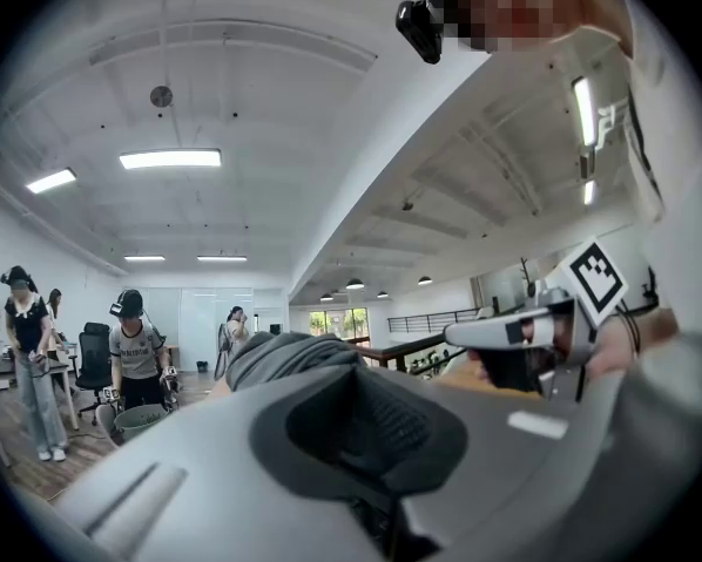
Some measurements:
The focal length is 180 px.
Which of these is closer to the viewer: point (314,190) or point (501,236)? Tell me briefly. Answer: Point (314,190) is closer.
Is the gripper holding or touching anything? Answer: There is bunched grey fabric right at the gripper's far end, and it seems to be touching or holding it.
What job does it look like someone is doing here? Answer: Probably handling or folding grey fabric
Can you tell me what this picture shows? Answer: A fisheye view from a gripper shows a bright, white-walled room where several people stand around, some wearing head-mounted gear, with grey fabric just beyond the gripper and another hand-held device with a black-and-white marker on the right.
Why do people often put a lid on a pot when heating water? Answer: A lid keeps the heat and steam in, so the water boils sooner.
